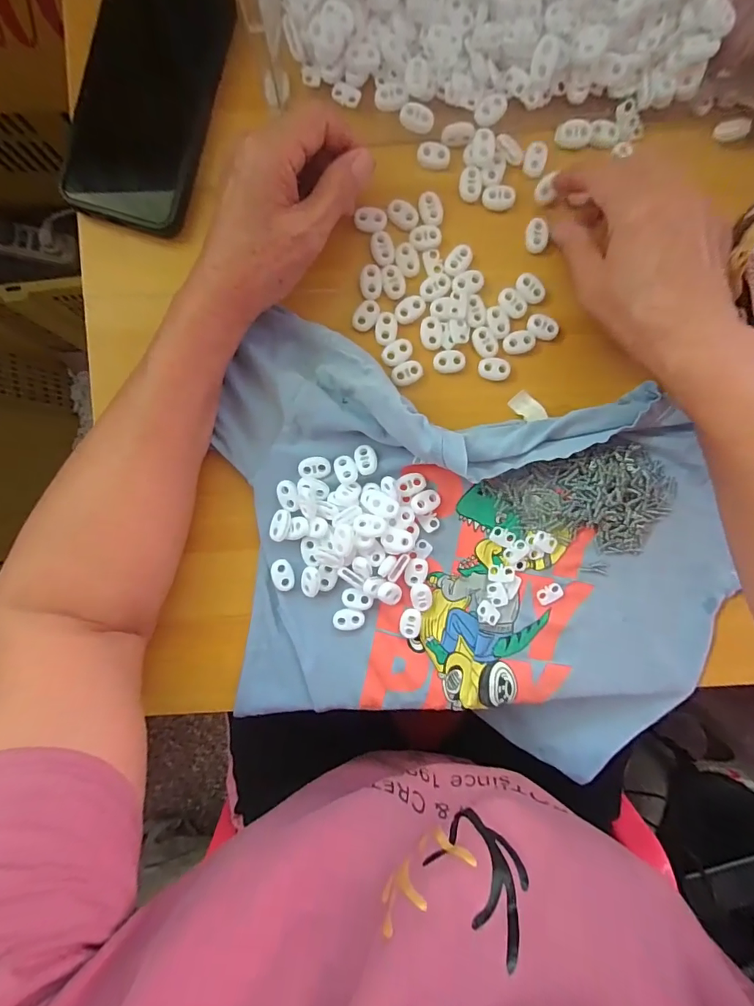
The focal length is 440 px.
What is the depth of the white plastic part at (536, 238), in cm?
30.8
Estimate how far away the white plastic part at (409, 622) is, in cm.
31.9
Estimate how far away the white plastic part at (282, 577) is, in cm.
31.3
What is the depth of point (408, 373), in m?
0.307
